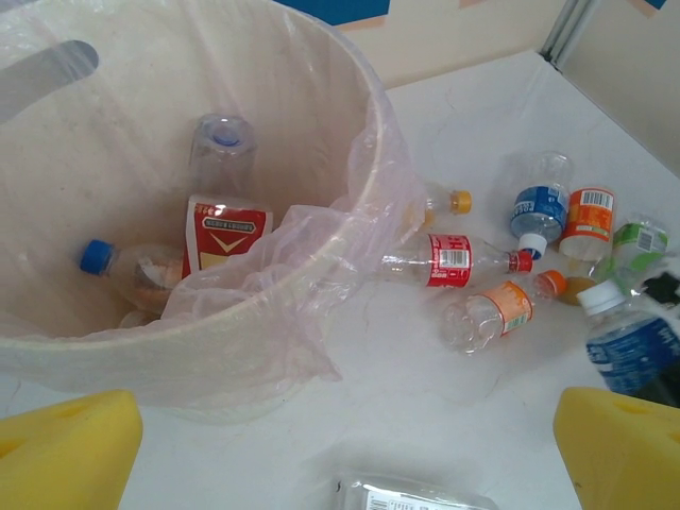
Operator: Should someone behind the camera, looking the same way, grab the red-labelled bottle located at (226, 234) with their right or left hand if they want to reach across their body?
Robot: Right
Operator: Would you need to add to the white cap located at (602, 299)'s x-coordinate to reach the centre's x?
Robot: No
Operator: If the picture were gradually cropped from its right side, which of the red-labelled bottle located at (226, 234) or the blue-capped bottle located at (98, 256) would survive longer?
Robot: The blue-capped bottle
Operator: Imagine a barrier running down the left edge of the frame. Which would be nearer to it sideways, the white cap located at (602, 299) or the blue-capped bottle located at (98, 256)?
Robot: The blue-capped bottle
